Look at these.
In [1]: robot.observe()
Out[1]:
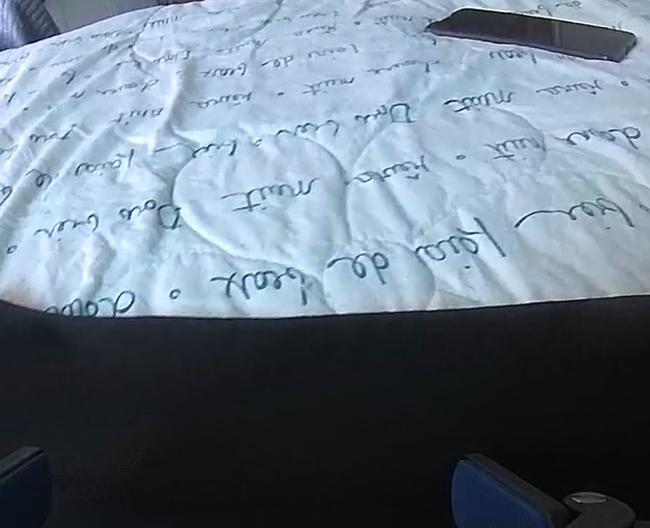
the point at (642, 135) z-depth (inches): 12.3
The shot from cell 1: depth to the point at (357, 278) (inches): 9.7
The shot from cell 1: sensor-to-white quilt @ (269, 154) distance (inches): 13.3
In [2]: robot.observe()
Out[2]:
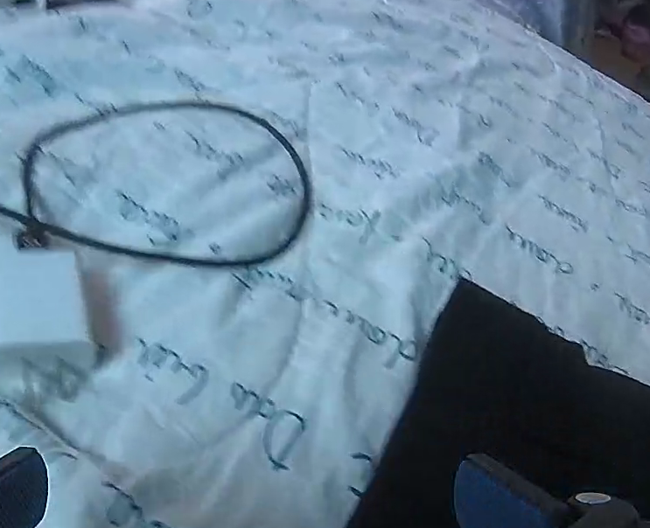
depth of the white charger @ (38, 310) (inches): 9.3
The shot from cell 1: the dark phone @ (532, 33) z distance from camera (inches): 18.1
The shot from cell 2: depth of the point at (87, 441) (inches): 8.5
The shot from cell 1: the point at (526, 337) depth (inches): 7.7
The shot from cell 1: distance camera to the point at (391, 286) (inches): 9.4
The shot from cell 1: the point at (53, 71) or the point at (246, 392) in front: point at (246, 392)
